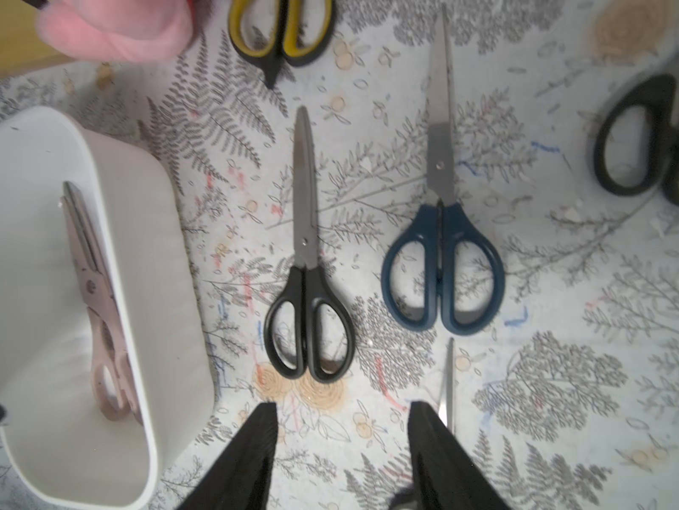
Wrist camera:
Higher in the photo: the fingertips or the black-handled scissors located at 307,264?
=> The black-handled scissors located at 307,264
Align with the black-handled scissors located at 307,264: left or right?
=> Left
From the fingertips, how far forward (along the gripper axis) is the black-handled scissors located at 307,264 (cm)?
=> Approximately 10.7 cm
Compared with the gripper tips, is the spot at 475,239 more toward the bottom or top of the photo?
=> Top
